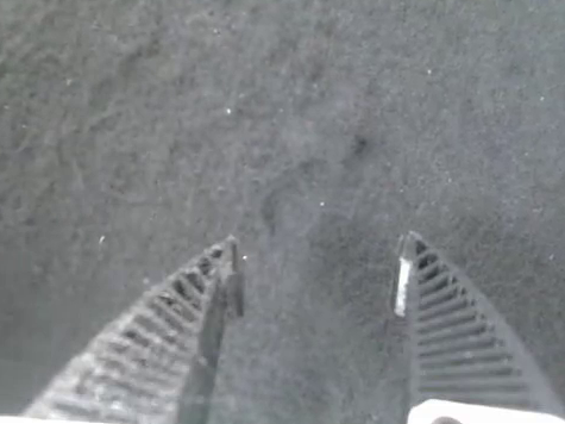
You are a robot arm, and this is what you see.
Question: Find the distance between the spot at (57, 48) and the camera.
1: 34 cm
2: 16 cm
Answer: 2

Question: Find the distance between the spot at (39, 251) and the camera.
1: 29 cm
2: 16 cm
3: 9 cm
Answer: 2

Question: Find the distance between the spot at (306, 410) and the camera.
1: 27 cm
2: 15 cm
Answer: 2

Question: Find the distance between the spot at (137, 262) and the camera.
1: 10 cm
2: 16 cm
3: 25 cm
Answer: 2

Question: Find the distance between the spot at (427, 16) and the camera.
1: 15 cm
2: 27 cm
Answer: 1

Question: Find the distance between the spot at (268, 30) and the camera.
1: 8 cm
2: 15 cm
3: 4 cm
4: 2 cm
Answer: 2

